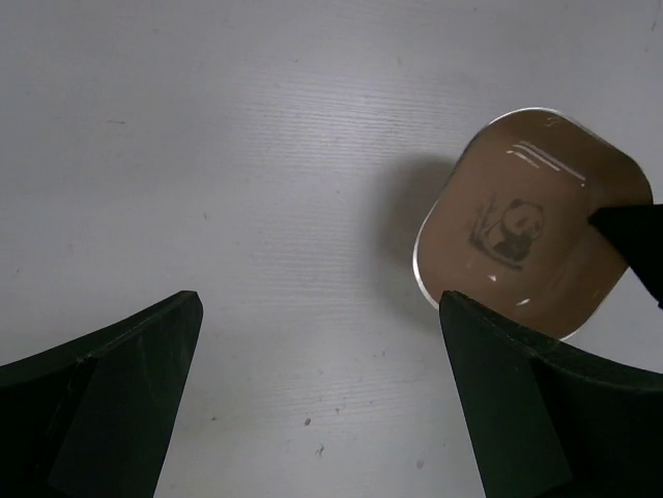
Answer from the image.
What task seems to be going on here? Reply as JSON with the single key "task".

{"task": "handling a shallow brown dish above a pale surface"}

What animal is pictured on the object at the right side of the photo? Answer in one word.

Panda

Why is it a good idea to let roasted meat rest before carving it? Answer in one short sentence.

Resting helps the meat keep more of its juices when it is cut.

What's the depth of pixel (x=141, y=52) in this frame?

10.3 inches.

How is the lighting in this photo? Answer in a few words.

Dim, with a soft shadow

